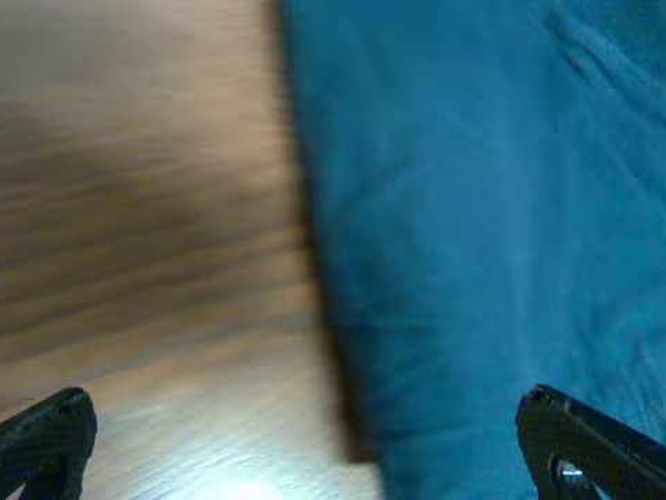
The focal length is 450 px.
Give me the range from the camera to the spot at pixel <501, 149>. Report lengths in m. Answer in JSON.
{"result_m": 0.248}
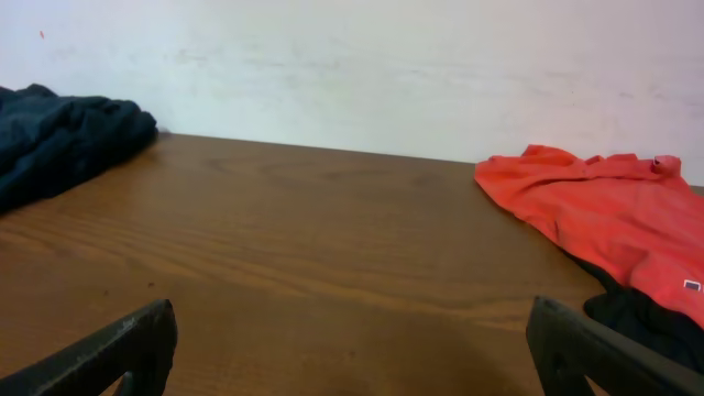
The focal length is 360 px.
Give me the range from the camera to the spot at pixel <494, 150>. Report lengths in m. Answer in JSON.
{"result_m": 0.585}
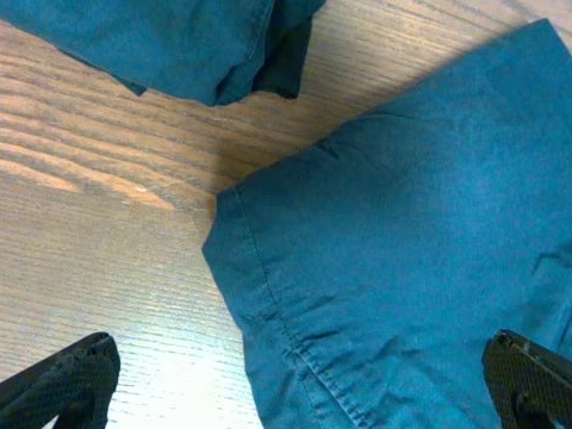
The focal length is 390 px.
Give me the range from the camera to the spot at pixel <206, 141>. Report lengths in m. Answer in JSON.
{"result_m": 0.269}
